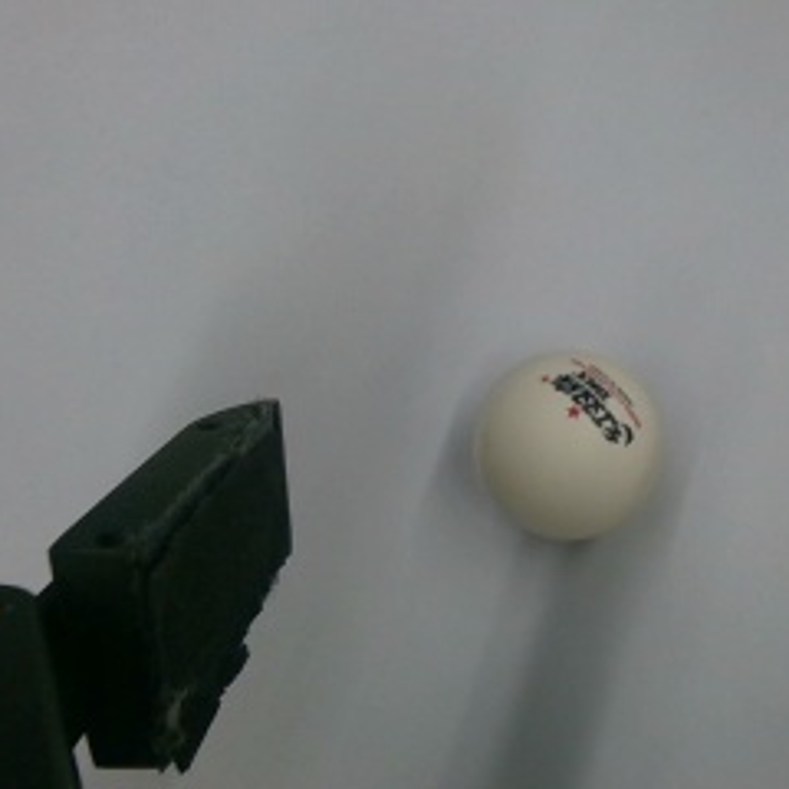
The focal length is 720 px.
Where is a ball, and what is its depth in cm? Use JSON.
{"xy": [567, 445], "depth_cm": 14.1}
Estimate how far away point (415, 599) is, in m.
0.18
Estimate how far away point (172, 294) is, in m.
0.21
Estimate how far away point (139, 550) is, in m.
0.06
